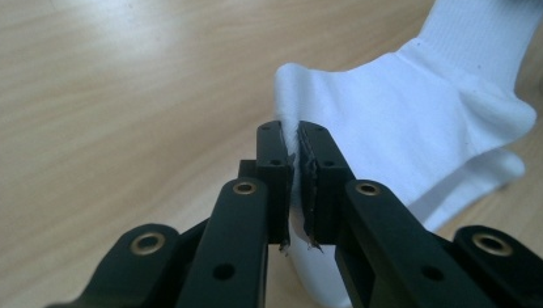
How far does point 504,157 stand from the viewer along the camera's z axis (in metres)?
0.198

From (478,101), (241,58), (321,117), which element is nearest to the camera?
(321,117)

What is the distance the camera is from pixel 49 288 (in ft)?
0.470

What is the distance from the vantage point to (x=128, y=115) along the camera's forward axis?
0.203 m

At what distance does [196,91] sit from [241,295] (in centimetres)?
19.5

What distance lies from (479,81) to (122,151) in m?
0.237

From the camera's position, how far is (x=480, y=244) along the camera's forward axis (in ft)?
0.197

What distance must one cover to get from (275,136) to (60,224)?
14.1 cm

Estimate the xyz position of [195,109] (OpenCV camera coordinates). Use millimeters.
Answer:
(-57, -33, 211)

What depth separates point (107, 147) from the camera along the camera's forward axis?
0.188m

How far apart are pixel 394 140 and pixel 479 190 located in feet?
0.309

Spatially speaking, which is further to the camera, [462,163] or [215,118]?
[215,118]

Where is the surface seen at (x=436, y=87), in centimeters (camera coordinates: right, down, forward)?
(10.4, -4.2, 17.9)

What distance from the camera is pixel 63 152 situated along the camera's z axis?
0.183 meters

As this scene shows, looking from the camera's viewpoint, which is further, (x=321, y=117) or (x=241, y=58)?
(x=241, y=58)

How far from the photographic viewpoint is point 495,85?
18.1cm

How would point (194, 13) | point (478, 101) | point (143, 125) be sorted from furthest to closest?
1. point (194, 13)
2. point (143, 125)
3. point (478, 101)

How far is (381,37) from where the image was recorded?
276 millimetres

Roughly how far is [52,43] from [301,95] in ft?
0.739

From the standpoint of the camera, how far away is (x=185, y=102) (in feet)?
0.700

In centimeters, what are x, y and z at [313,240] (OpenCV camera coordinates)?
(1.3, 2.7, 9.0)

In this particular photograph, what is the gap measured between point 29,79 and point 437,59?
0.966 ft
